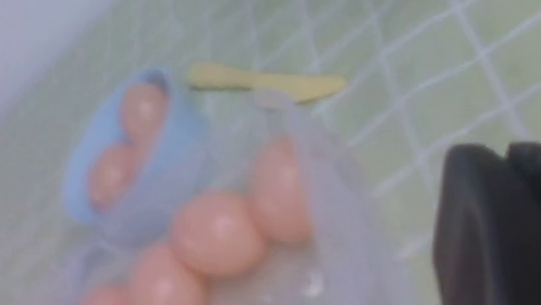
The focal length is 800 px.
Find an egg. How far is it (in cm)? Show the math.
Pixel: (217, 240)
Endpoints: (195, 198), (236, 276)
Apparent size = √((236 − 195)² + (276 − 198)²) = 88 px
True size ≈ 4.5 cm
Distance = focal length × true size ÷ apparent size = 800 × 4.5 ÷ 88 = 40.9 cm
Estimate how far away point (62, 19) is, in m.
0.87
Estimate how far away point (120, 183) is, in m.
0.53
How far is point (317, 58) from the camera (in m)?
0.50
